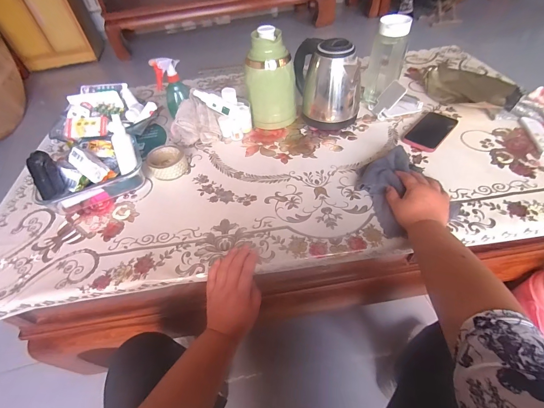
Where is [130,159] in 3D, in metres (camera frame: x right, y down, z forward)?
(-0.309, -0.097, 0.595)

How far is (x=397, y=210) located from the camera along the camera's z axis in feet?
1.685

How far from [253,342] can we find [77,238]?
0.576 metres

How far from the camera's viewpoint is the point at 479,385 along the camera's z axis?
0.802ft

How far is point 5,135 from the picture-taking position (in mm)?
1838

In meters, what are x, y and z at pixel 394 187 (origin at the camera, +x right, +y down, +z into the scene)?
(0.248, -0.034, 0.552)

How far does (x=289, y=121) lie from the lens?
767 millimetres

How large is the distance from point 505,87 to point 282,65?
0.564m

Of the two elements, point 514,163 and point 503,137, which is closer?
point 514,163

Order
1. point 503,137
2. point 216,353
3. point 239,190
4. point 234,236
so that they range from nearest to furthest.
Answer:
point 216,353 → point 234,236 → point 239,190 → point 503,137

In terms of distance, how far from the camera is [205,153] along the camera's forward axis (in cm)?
70.5

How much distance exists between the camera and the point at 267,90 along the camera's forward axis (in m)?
0.697

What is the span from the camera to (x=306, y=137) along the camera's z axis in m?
0.719

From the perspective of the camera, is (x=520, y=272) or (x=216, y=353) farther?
(x=520, y=272)

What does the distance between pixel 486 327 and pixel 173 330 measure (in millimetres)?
645

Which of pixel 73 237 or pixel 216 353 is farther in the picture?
pixel 73 237

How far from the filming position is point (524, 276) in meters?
0.722

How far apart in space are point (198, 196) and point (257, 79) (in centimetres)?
32.7

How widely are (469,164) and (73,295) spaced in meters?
0.848

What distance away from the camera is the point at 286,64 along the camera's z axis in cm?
65.3

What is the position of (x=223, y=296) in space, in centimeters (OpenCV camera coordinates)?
(-8.2, 15.7, 46.3)

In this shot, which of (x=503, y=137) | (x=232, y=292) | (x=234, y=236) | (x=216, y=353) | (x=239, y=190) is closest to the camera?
(x=216, y=353)

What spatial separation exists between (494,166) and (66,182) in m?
0.939
